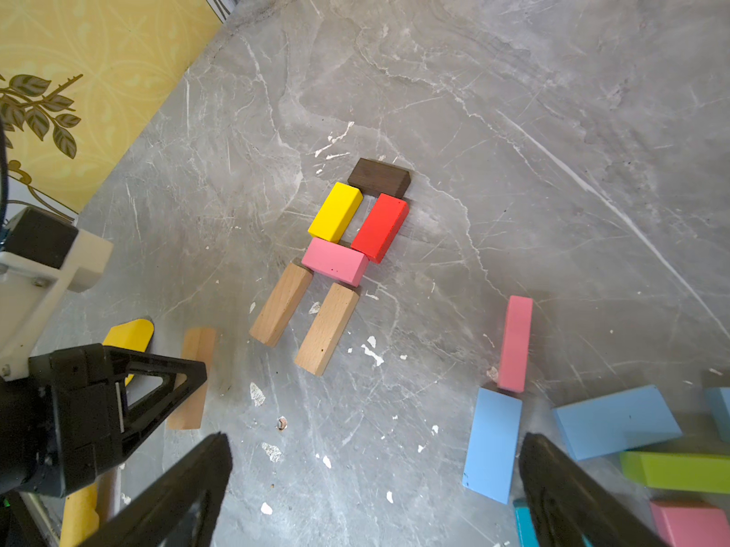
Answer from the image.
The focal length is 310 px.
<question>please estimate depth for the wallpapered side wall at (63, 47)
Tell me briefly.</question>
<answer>The camera sees the wallpapered side wall at (63, 47) at a depth of 43.5 centimetres.</answer>
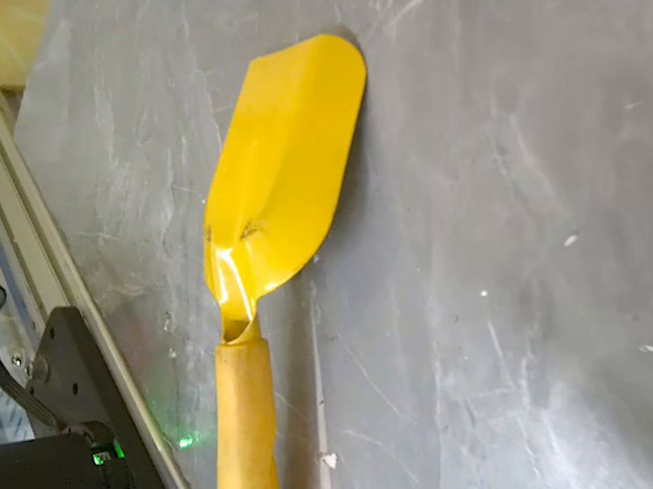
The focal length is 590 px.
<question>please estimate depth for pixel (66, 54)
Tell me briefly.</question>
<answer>The camera sees pixel (66, 54) at a depth of 38.2 centimetres.</answer>
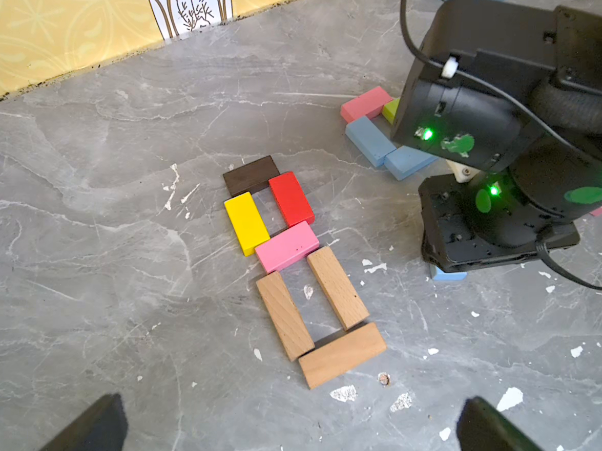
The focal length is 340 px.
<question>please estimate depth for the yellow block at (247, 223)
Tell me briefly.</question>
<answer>The camera sees the yellow block at (247, 223) at a depth of 35.5 centimetres.</answer>
